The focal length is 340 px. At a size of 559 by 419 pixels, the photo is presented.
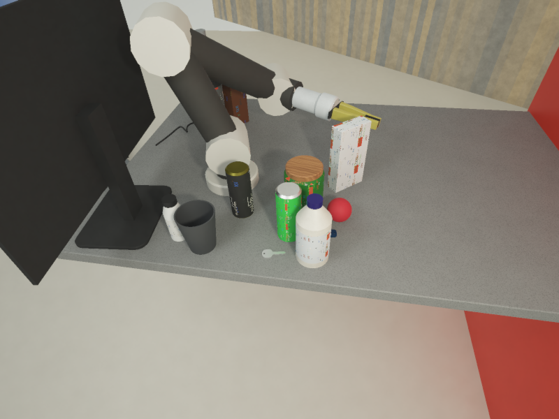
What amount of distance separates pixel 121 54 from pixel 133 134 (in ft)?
0.60

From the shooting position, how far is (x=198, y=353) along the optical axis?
4.731 feet

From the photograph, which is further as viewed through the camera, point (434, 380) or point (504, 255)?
point (434, 380)

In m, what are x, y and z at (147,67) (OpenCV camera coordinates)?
(-0.252, -0.272, 0.658)

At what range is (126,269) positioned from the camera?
178.2 cm

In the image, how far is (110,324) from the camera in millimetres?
1556

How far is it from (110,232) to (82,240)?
0.191ft

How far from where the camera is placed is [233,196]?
2.554ft

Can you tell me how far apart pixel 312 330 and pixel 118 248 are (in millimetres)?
996

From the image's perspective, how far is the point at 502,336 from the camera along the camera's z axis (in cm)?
120.3

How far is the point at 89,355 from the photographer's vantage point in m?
1.45

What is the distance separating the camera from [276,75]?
3.029 ft

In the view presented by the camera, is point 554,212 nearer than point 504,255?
No

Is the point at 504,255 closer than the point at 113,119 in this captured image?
Yes

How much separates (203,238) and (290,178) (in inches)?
8.65

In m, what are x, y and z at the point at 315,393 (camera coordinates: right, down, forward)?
(0.137, 0.702, 1.312)

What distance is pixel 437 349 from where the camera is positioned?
4.664 feet
